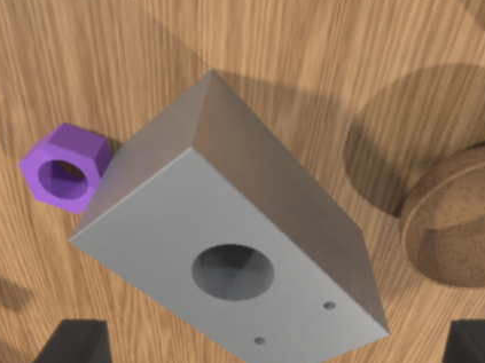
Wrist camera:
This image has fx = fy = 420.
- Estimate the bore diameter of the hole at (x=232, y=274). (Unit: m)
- About 0.034 m.
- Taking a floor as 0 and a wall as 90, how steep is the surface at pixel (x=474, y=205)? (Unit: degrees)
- About 0°.
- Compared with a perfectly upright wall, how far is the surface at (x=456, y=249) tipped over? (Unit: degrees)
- About 37°.
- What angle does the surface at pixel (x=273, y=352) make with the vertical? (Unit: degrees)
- About 90°.
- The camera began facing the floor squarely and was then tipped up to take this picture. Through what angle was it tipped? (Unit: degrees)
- About 36°.
